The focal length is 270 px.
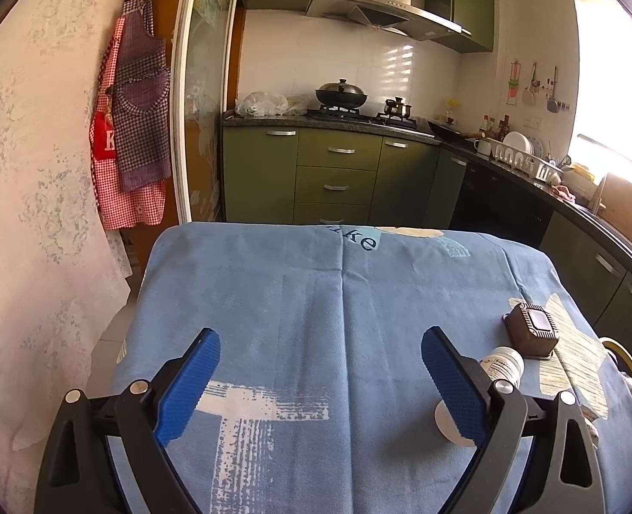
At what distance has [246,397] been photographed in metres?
0.168

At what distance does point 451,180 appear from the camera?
1338 mm

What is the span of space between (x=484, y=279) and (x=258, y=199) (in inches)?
51.46

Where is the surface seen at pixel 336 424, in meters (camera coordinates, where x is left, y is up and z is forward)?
(-0.014, -0.116, 0.156)

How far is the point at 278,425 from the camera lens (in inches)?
6.03

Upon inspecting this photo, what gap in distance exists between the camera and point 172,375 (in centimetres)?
7.3

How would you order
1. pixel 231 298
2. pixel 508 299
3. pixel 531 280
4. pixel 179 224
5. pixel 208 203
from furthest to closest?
pixel 208 203, pixel 179 224, pixel 531 280, pixel 508 299, pixel 231 298

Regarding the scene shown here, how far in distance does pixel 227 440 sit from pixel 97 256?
2.780 ft

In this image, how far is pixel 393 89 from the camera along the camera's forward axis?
162.1cm

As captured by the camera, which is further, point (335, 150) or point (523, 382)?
point (335, 150)

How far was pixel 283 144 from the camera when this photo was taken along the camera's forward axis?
129.2 centimetres

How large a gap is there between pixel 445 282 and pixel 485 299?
2.37 inches

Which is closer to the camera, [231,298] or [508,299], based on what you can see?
[231,298]

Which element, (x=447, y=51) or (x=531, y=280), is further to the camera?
(x=447, y=51)

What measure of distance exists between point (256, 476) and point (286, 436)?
0.036 m

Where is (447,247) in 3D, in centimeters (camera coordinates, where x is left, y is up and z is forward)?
(-18.1, 1.3, 33.5)

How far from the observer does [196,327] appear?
0.214m

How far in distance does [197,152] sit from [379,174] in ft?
3.286

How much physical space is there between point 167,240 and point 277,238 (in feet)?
0.476

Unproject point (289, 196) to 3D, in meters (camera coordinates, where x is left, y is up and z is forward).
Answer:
(0.151, 0.341, 1.455)

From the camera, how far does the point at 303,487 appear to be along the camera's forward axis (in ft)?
0.381

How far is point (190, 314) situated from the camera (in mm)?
225

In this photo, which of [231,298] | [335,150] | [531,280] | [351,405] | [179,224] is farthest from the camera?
[335,150]
